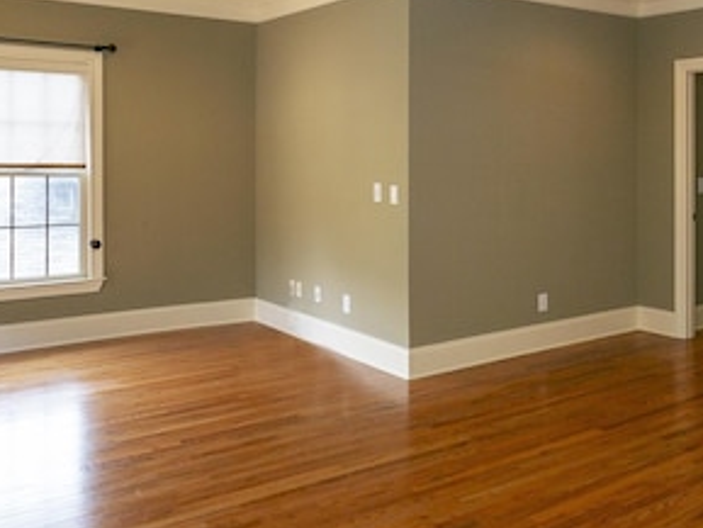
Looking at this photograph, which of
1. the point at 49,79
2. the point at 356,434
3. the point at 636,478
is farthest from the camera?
the point at 49,79

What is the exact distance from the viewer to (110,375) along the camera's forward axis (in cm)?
595

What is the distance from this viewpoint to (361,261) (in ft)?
20.0

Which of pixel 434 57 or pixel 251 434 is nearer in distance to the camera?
pixel 251 434

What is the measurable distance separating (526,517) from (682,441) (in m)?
1.21

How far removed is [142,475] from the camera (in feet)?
13.4

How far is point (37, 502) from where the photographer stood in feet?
12.5

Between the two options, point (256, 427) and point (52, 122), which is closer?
point (256, 427)

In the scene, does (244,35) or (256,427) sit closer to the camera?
(256,427)

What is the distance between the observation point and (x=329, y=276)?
21.4 feet

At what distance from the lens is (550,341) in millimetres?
6271

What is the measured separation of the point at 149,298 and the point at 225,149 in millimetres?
1337

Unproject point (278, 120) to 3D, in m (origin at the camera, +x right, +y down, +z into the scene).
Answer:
(-0.55, -1.15, 7.15)

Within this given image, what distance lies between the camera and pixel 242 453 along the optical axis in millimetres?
4311

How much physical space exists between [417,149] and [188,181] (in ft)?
8.03

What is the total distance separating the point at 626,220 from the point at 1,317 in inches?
184

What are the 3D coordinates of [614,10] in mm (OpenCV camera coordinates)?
(1993, -1926, 6406)

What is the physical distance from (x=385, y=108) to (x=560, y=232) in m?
1.62

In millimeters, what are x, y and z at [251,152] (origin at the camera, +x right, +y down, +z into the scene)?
(-802, -940, 7545)

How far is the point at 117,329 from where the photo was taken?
7.14 metres

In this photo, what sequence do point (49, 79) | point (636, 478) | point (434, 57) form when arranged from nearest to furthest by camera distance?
point (636, 478)
point (434, 57)
point (49, 79)

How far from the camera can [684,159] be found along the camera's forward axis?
6.37 meters

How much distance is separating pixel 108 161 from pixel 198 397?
2.45 m
